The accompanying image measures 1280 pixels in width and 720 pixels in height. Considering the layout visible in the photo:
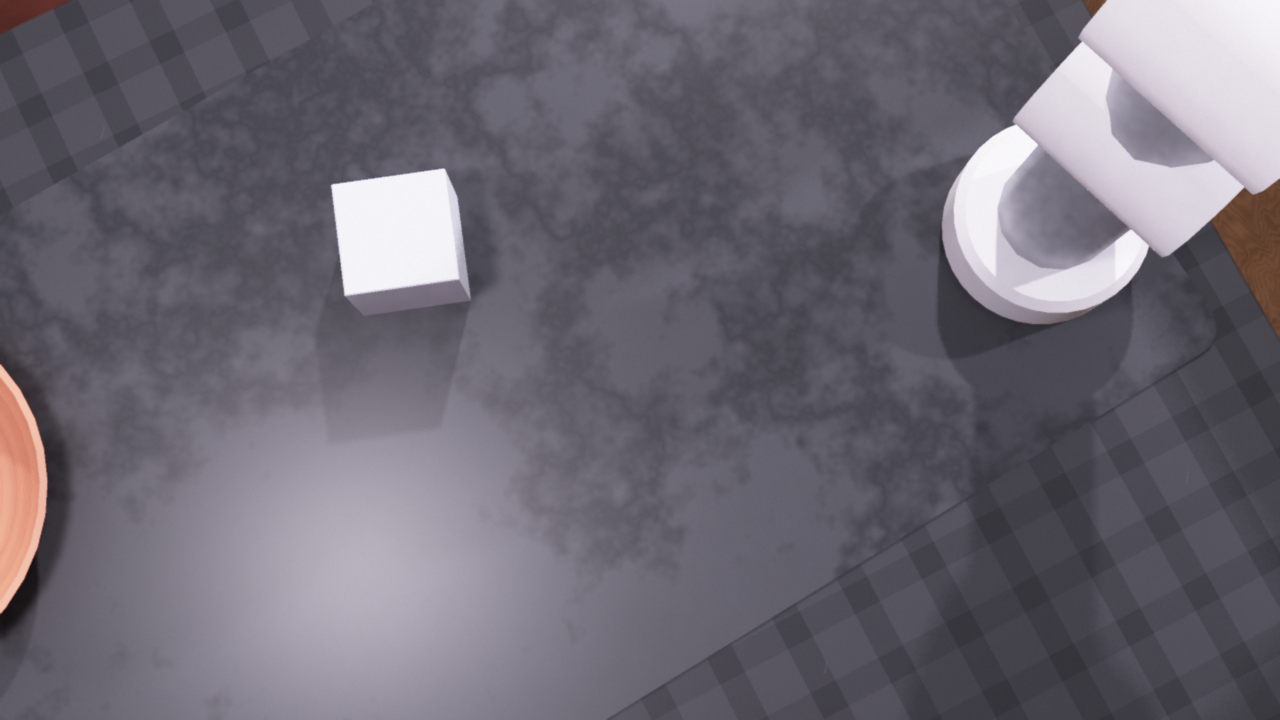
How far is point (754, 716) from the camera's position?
2.192 feet

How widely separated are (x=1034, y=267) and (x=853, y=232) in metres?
0.080

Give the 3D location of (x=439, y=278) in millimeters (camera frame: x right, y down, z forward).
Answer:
(-80, -33, 648)

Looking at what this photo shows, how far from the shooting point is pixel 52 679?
0.669m

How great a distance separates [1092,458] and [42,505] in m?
0.433

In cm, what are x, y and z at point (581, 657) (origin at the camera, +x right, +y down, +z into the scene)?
(-2.4, 12.3, 67.1)

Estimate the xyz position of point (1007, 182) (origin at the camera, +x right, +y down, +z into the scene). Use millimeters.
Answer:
(149, -72, 656)

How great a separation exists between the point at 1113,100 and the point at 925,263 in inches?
7.75

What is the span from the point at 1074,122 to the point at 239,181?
36.2cm

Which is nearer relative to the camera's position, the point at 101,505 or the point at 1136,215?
the point at 1136,215

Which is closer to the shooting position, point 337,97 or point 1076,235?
point 1076,235

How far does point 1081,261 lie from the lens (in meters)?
0.650

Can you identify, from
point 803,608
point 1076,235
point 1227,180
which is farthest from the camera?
point 803,608

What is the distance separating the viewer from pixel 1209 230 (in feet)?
2.293

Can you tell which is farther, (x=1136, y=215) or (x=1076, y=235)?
(x=1076, y=235)

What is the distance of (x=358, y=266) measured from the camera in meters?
0.648

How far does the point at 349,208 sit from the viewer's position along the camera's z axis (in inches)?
25.67

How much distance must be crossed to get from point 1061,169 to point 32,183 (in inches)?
17.05

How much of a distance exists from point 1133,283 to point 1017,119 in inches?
7.28

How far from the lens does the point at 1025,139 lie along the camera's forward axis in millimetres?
668

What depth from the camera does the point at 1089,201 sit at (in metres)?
0.566

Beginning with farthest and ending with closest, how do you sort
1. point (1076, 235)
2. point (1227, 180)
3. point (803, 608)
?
1. point (803, 608)
2. point (1076, 235)
3. point (1227, 180)

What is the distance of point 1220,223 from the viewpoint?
3.536 feet
